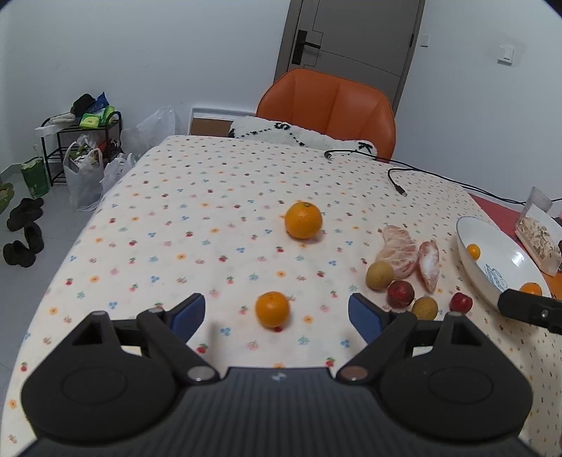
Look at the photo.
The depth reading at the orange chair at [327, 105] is 83.5 cm.
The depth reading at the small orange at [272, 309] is 17.5 cm.
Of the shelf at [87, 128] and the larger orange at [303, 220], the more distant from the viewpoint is the shelf.
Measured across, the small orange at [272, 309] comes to 2.5 cm.
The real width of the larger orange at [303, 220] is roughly 3.9 cm.
